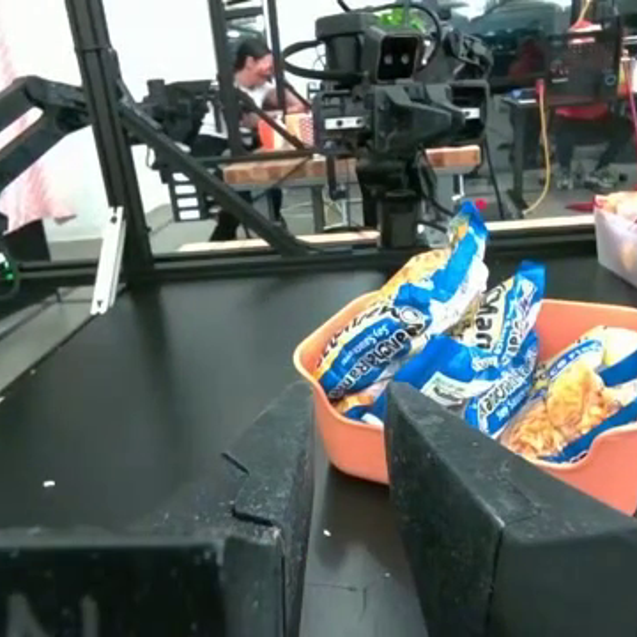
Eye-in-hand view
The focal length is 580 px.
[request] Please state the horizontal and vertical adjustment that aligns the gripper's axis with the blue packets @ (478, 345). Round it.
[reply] Right by 0.08 m and down by 0.07 m
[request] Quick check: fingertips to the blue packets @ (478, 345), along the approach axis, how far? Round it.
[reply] 0.19 m
